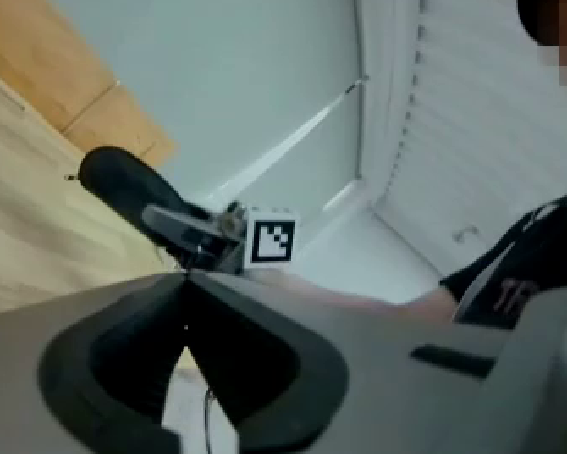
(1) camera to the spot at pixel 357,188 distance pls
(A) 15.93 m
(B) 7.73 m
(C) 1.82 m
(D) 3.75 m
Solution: (D)
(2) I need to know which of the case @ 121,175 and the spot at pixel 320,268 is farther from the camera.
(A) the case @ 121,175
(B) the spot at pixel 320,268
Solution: (B)
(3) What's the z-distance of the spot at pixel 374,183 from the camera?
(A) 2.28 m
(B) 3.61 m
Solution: (B)
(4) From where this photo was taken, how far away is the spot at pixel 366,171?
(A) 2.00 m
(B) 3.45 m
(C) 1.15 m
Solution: (B)
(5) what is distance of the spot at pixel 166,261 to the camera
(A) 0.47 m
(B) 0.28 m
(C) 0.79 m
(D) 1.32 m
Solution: (C)
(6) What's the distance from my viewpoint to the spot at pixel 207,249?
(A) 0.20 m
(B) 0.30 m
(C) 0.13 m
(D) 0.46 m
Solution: (B)
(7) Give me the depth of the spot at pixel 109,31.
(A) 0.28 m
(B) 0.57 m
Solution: (B)
